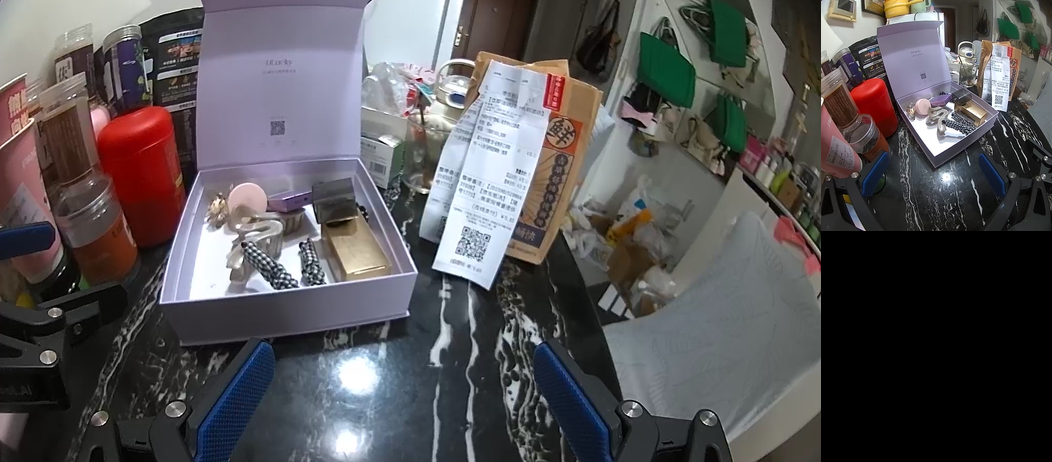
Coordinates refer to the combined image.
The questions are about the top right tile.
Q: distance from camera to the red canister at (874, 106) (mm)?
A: 213 millimetres or so.
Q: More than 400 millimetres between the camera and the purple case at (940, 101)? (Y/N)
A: N
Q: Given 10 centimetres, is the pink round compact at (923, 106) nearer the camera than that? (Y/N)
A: N
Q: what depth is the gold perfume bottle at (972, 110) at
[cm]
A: I'd say 30.5 centimetres.
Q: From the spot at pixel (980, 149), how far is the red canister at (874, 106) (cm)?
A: Straight line: 27.6 centimetres.
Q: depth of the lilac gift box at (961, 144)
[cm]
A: Maybe 23.0 centimetres.
